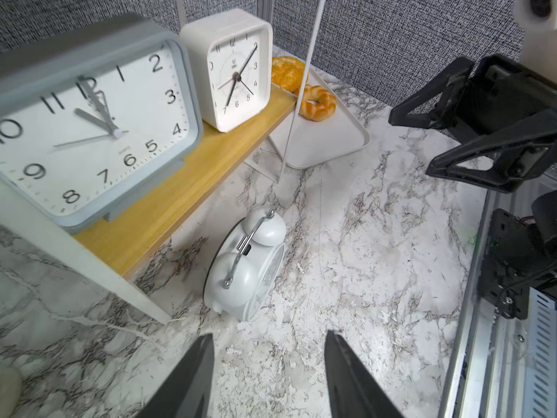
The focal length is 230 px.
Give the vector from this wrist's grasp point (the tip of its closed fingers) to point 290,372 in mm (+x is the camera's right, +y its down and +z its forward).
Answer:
(19, 141, 198)

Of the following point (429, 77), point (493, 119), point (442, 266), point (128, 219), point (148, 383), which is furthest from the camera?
point (429, 77)

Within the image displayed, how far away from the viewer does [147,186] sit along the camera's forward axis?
0.204 metres

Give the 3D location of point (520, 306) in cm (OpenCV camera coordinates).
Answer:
(38.0, 14.3, 38.7)

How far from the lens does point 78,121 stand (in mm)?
142

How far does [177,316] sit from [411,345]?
324mm

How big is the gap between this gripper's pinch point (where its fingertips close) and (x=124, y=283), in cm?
13.4

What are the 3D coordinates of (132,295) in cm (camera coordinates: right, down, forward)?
(-12.2, 6.7, 18.7)

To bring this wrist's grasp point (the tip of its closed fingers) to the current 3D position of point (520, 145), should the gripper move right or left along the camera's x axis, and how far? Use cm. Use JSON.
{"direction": "right", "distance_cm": 18.2}

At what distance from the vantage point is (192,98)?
20.3cm

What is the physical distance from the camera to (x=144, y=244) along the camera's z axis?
0.599ft

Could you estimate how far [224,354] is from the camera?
28.8 centimetres

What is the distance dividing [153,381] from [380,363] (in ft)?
0.944

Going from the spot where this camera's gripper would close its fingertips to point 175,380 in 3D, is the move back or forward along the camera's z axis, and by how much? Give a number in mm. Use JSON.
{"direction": "back", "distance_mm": 29}

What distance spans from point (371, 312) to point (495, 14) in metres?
0.588

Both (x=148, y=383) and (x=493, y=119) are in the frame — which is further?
(x=148, y=383)

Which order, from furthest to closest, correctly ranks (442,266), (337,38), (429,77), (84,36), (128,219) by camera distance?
(337,38) > (429,77) > (442,266) > (128,219) > (84,36)

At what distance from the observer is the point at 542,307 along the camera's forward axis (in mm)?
400

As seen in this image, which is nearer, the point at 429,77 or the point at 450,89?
the point at 450,89

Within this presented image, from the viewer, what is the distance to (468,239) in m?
0.447

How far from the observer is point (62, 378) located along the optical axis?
24.7 cm

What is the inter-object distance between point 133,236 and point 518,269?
558 mm

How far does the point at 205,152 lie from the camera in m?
0.240

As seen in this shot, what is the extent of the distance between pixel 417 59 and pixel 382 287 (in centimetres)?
53.3

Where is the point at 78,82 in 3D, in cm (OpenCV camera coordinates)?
(-12.0, -7.1, 13.4)

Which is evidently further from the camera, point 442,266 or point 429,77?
point 429,77

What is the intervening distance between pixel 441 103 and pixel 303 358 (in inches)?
12.59
